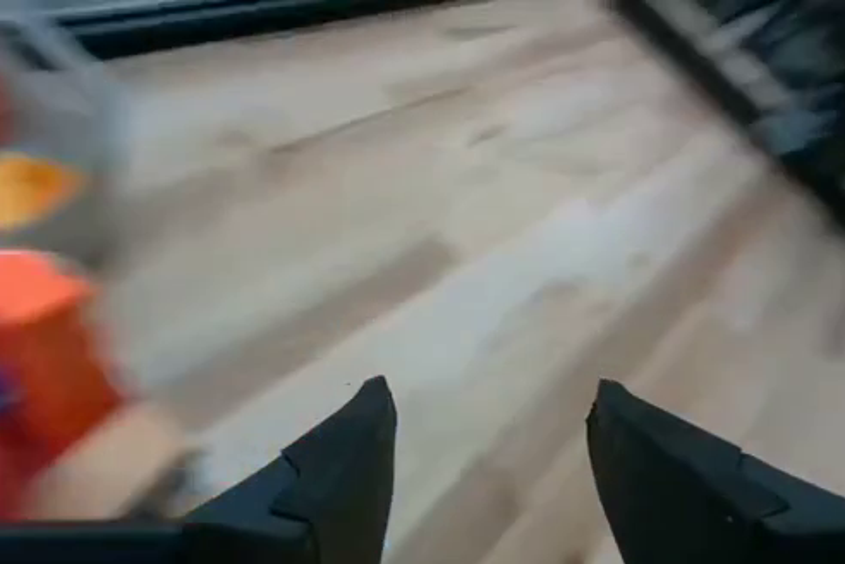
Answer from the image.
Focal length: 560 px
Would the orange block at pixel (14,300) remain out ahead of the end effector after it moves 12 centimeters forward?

No.

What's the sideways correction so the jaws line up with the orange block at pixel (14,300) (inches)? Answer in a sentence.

In the left-right direction, the orange block at pixel (14,300) is displaced from the claw by 5.2 inches left.

